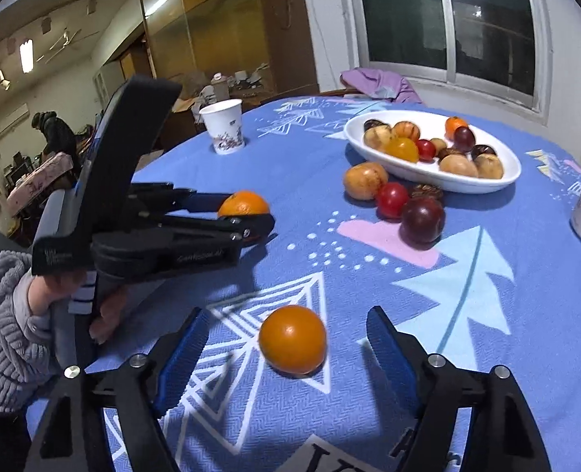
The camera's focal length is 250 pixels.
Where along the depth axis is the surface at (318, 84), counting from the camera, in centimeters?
138.3

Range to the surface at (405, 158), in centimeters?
25.0

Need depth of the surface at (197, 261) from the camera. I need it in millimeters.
129

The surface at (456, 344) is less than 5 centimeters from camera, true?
No.

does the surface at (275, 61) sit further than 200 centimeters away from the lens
No.

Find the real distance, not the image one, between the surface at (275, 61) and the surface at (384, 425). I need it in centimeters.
138.1

